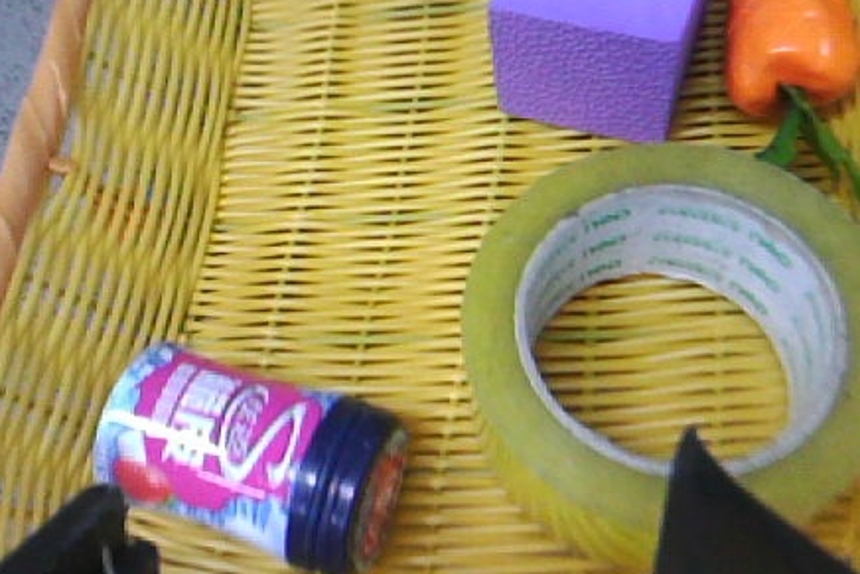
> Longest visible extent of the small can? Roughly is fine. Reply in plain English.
The object referred to as the small can is roughly 3 inches long.
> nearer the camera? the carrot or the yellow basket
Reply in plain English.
Of the carrot and the yellow basket, the shallower in depth is the carrot.
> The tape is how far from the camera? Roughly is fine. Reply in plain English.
The distance from the camera to the tape is 11 inches.
